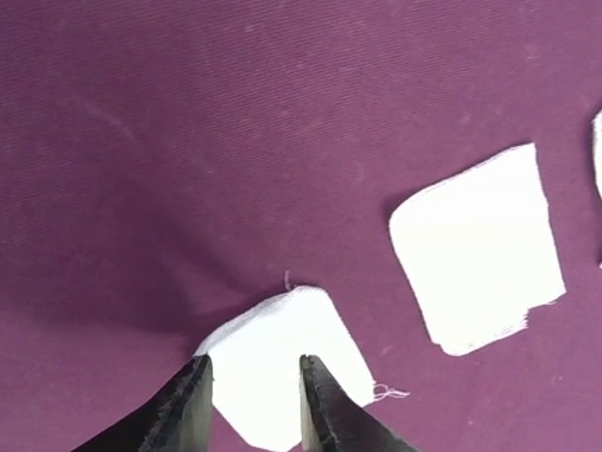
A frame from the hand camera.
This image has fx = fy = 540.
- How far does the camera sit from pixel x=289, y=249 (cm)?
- It's about 15.4 cm away.
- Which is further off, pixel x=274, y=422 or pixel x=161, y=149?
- Pixel x=274, y=422 is the farther one.
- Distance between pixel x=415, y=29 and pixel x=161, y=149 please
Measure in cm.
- I'd say 6.7 cm.
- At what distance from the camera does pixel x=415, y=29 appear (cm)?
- It's roughly 13.5 cm from the lens.
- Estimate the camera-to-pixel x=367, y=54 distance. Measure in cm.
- The camera is 13.4 cm from pixel x=367, y=54.
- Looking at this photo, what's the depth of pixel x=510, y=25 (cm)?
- 14.2 cm, roughly.
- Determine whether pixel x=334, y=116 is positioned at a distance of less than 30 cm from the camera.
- yes
